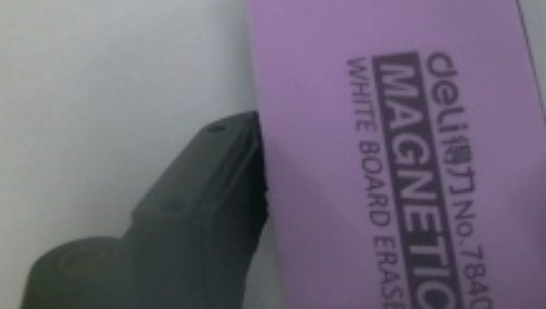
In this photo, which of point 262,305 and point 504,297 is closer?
point 504,297

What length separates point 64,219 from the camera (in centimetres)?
12.5

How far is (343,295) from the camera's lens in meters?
0.078

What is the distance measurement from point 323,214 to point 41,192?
0.072 m

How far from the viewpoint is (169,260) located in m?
0.070

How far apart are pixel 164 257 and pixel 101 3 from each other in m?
0.082

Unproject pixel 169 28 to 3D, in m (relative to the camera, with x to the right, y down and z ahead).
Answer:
(-0.023, -0.029, 0.129)

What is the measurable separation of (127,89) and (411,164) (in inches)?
2.89

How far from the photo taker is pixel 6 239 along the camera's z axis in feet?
0.412

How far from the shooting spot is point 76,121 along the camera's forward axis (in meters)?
0.128

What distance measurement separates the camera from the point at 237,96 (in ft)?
0.411

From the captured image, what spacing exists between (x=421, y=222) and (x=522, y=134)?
20 millimetres

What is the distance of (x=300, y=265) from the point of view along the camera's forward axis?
80mm

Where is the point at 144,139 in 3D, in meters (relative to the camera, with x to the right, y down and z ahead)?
(-0.027, -0.004, 0.126)

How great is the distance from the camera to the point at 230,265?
3.08 inches

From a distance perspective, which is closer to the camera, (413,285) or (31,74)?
(413,285)

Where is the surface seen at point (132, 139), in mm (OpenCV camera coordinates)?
(-30, -4, 126)

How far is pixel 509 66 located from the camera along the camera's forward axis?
0.079 meters

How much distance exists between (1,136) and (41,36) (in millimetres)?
24
